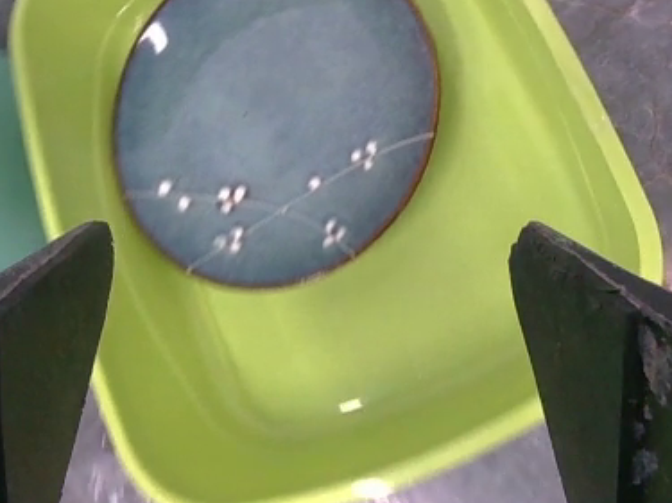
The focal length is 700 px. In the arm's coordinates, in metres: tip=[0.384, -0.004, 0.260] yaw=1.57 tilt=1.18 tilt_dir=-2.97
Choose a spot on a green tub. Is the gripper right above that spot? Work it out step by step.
Green tub: pixel (312, 396)
Going straight down, the gripper lands at: (494, 299)
Error right in the picture ≈ -0.104 m
Error up in the picture ≈ -0.050 m
Picture right, in the arm's axes = (cos(yaw), sin(yaw)) = (cos(1.57), sin(1.57)) = (0.001, 1.000)
Picture up, in the arm's axes = (-sin(yaw), cos(yaw)) = (-1.000, 0.001)
Move = error right × picture right + error up × picture up = -0.104 × (0.001, 1.000) + (-0.050) × (-1.000, 0.001) = (0.050, -0.104) m
Target = tip + move = (0.384, -0.004) + (0.050, -0.104) = (0.434, -0.108) m
Distance to move = √(0.050² + (-0.104)²) = 0.115 m
Lined up (within 0.02 m)? 0.115 ≥ 0.02, so no
